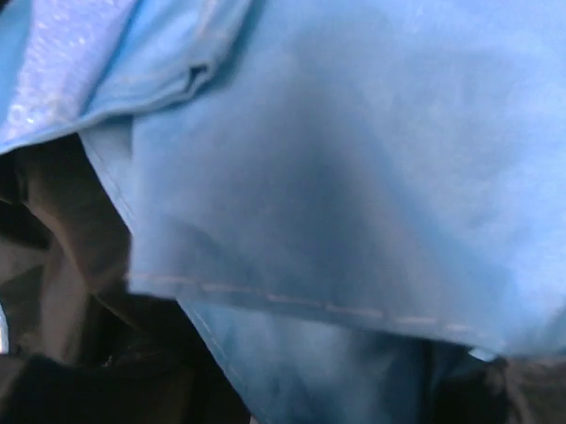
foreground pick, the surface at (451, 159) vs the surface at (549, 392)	The surface at (549, 392).
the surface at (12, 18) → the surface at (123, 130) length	1.6 inches.
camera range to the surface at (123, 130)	3.8 inches.
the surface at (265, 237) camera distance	3.4 inches.
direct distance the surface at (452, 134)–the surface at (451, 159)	0.3 inches.
